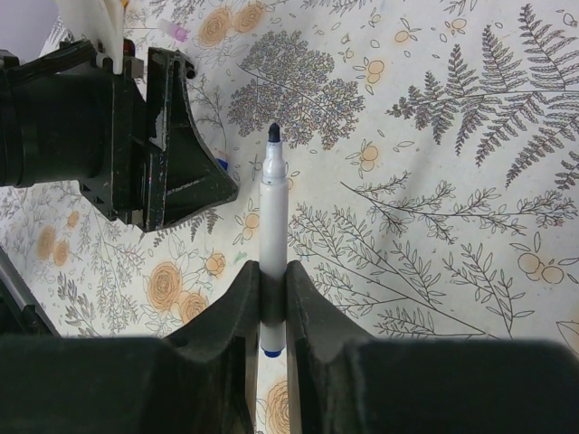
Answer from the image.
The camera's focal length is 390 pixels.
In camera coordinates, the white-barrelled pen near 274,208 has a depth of 0.118 metres.
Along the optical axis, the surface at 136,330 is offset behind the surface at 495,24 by 0.097 metres.
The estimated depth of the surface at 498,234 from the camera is 0.197 metres.
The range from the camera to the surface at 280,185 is 0.116 metres.
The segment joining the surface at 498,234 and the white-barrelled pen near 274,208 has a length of 0.134 metres.
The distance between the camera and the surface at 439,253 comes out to 0.210 metres.
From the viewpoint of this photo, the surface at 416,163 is 0.228 metres away.
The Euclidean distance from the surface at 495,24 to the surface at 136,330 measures 0.331 metres.
